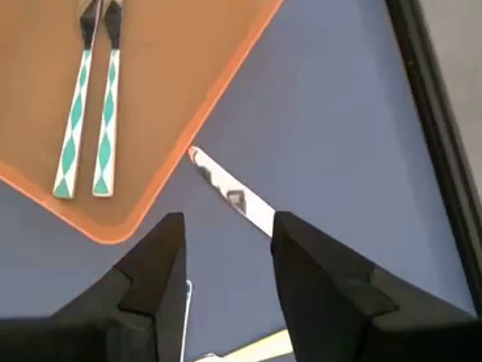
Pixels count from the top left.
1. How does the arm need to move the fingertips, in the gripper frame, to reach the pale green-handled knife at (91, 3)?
88 millimeters to the left, 59 millimeters up and 282 millimeters forward, relative to the hand.
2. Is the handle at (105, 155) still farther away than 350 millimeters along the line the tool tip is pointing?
no
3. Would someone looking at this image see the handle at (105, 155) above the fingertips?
Yes.
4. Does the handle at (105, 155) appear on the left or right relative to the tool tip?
The answer is left.
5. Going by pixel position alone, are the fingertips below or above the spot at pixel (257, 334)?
The fingertips appear above the spot at pixel (257, 334) in the picture.
